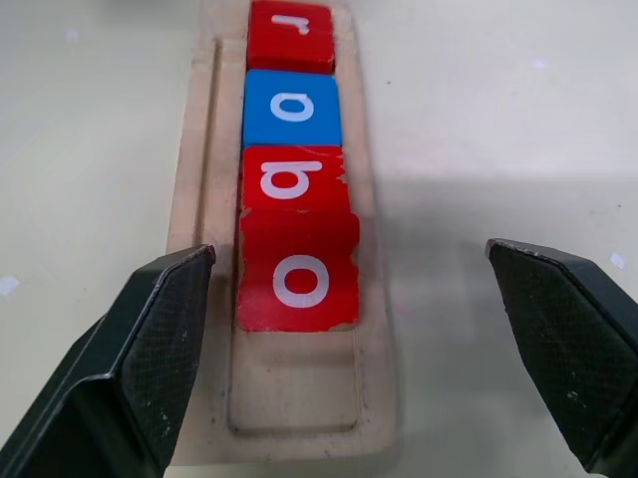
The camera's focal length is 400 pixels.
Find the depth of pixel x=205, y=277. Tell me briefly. Pixel x=205, y=277 appears at a camera distance of 9.5 centimetres.
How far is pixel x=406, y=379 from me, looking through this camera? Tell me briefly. The picture puts pixel x=406, y=379 at a depth of 10.3 centimetres.
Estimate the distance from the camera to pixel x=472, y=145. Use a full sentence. Relative to the camera, pixel x=472, y=145 sits at a depth of 14.5 centimetres.
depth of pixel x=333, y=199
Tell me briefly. The scene depth at pixel x=333, y=199 is 11.2 centimetres.
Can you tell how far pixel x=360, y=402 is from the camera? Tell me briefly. From the lens, pixel x=360, y=402 is about 9.8 centimetres away.
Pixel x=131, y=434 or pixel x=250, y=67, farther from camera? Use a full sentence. As for pixel x=131, y=434 and pixel x=250, y=67, the farther away is pixel x=250, y=67.
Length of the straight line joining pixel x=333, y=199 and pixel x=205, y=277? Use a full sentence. Pixel x=205, y=277 lies at a distance from pixel x=333, y=199 of about 4.2 centimetres.
